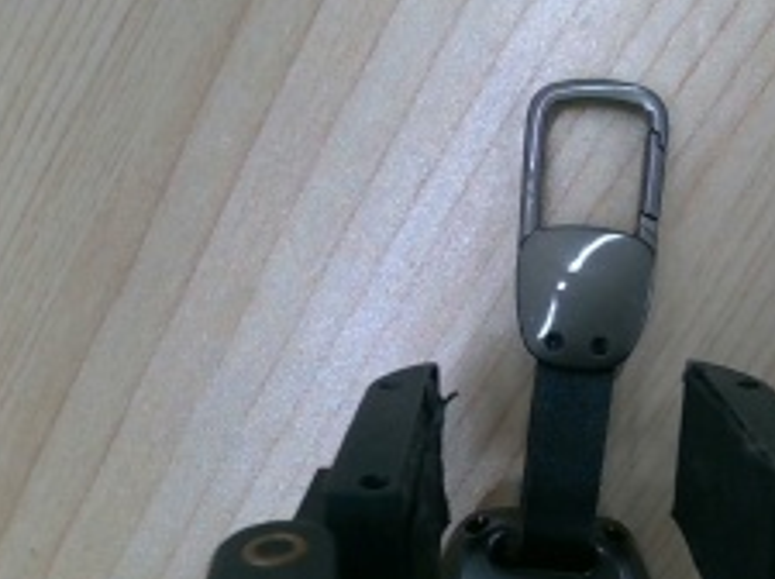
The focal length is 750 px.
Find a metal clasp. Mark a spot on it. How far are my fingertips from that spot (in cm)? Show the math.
Where the fingertips would meet: at (553, 425), depth ~ 11.2 cm
Metal clasp: at (583, 267), depth ~ 10.9 cm
Forward = object depth - fingertip depth = 10.9 - 11.2 = -0.3 cm
Right of the fingertips ~ 0.4 cm
Down from the fingertips ~ -2.3 cm
Total distance = sqrt(forward**2 + right**2 + down**2) = sqrt((-0.3)**2 + 0.4**2 + (-2.3)**2) = 2.4 cm
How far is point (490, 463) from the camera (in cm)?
12.6
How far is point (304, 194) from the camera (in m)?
0.121
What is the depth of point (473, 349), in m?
0.123
